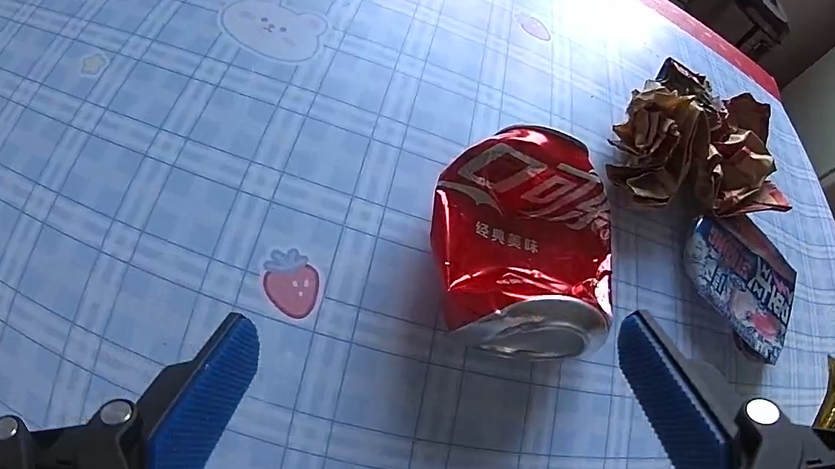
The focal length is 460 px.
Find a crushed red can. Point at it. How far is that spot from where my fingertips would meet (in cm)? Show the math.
Where the fingertips would meet: at (440, 311), depth ≈ 13.1 cm
Crushed red can: at (522, 235), depth ≈ 21.0 cm
Forward = object depth − fingertip depth = 21.0 − 13.1 = 7.9 cm
Right of the fingertips ≈ 3.8 cm
Down from the fingertips ≈ -1.5 cm
Distance = √(forward² + right² + down²) = √(7.9² + 3.8² + (-1.5)²) = 8.9 cm
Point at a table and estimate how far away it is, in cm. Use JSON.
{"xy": [159, 131], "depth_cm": 19.3}
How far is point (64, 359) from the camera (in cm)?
13.3
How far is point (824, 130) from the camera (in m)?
1.230
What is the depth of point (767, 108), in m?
0.298
